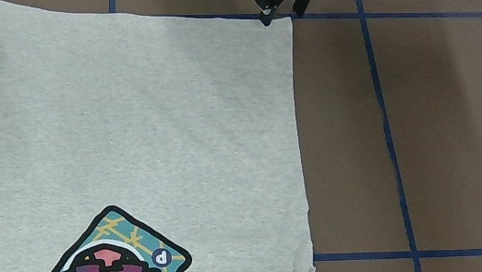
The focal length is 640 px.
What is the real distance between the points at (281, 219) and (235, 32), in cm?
31.1
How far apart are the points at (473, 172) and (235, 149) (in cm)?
34.5
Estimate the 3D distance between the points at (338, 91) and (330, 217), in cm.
20.9
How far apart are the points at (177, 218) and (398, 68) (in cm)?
43.0
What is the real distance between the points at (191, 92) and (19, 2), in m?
0.313
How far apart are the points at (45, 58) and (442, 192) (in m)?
0.603
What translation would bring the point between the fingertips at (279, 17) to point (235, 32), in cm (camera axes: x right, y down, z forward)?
-7.1, 2.9, -1.8
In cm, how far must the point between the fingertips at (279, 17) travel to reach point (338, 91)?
15.3
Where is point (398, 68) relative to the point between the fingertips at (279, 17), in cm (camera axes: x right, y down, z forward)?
18.0, 8.4, -2.0
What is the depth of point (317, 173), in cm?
90.1
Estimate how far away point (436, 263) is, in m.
0.852
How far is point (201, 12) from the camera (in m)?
1.012
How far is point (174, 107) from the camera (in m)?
0.931
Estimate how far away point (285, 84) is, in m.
0.958
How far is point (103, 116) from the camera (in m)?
0.920
